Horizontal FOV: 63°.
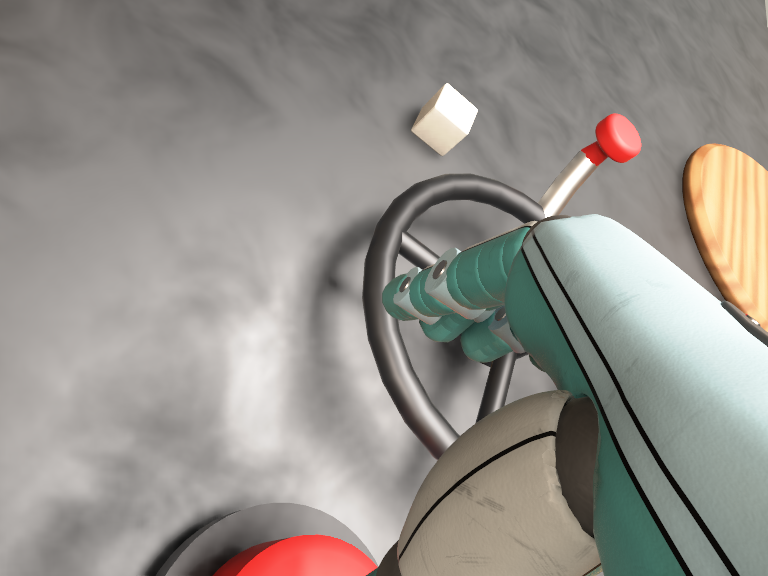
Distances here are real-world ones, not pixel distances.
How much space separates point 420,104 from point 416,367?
202mm

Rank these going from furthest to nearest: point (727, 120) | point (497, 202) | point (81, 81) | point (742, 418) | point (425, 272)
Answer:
point (727, 120)
point (497, 202)
point (81, 81)
point (425, 272)
point (742, 418)

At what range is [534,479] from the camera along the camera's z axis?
9.3cm

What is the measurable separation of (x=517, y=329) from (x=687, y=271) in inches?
20.15

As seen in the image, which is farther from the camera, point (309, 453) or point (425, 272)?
point (309, 453)

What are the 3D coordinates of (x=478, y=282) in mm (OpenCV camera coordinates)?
(24, -1, 162)

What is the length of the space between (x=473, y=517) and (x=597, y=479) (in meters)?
0.022

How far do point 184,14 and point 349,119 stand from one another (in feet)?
0.374

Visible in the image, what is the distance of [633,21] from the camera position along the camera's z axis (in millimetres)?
732

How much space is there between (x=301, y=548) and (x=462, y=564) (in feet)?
0.492

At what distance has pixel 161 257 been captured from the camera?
29.8 cm

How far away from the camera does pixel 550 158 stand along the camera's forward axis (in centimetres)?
51.9

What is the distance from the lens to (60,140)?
0.294m

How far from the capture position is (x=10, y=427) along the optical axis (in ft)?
0.782

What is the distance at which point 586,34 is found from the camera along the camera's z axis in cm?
64.9

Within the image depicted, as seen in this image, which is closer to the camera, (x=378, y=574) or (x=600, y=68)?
(x=378, y=574)

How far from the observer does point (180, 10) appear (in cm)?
36.4

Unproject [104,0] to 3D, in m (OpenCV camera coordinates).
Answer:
(-0.151, -0.155, 0.338)

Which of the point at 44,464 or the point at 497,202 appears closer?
the point at 44,464

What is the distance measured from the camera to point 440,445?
11.36 inches

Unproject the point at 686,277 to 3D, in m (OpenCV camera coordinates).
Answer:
(0.054, -0.002, 0.112)

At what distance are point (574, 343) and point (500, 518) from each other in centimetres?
3.1

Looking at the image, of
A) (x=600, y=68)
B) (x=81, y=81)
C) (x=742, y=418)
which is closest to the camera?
(x=742, y=418)
